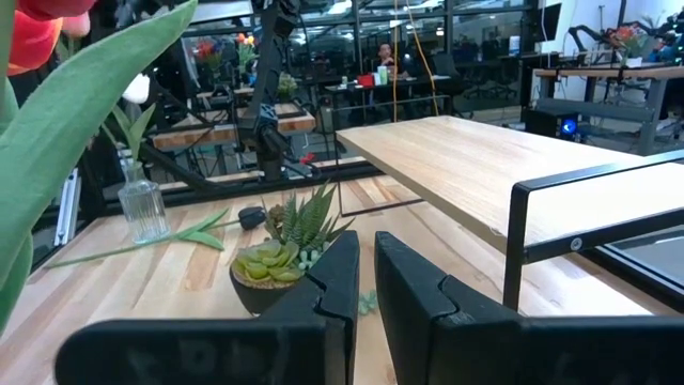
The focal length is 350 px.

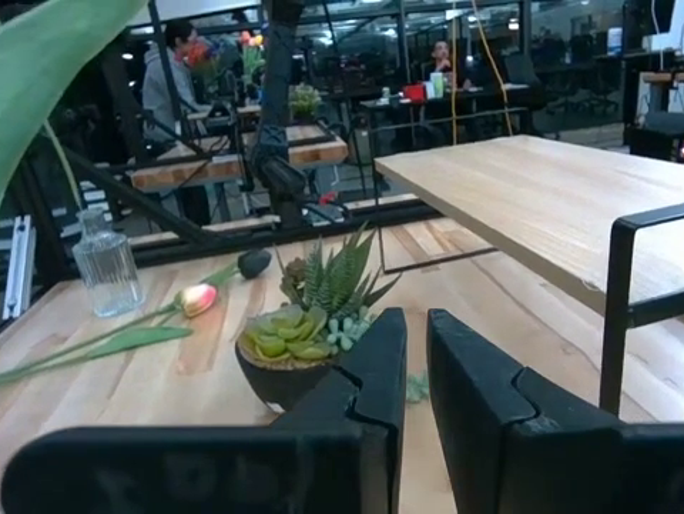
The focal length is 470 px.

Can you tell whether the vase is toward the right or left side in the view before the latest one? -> left
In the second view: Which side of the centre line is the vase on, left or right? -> left
